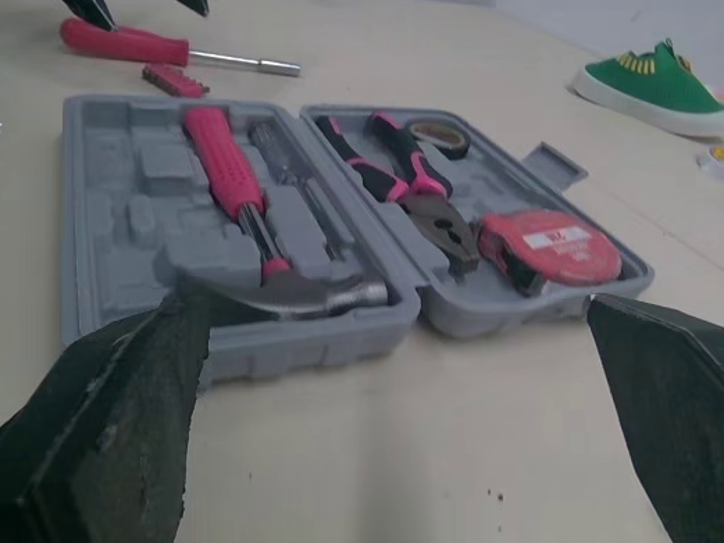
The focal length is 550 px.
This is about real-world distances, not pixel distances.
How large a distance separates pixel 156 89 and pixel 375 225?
0.21 metres

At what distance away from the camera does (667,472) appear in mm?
76

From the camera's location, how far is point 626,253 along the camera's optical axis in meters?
0.26

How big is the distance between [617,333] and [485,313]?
117 millimetres

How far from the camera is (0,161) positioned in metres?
0.26

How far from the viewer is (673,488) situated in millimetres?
74

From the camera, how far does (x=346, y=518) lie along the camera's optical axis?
0.487 ft

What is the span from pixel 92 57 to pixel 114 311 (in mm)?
296

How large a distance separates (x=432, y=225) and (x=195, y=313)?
0.17 meters

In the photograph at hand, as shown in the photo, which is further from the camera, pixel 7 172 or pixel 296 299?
pixel 7 172

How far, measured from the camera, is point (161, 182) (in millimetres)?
242

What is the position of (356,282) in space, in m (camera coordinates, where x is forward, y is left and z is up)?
(0.208, 0.002, -0.004)

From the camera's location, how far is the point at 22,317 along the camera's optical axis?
183 millimetres

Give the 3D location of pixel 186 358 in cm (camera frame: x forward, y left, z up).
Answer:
(8.9, 2.8, -1.4)

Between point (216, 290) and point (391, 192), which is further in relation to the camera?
point (391, 192)

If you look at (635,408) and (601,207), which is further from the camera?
(601,207)

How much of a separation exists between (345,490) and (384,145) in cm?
22.3

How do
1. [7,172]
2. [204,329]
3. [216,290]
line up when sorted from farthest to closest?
[7,172], [216,290], [204,329]

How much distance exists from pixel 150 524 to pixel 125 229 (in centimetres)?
17.4

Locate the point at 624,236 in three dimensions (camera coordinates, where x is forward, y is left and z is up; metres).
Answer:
(0.324, -0.158, 0.021)

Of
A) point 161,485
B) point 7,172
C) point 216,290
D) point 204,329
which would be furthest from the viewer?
point 7,172

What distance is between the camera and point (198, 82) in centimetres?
39.6

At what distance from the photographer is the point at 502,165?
0.34 meters
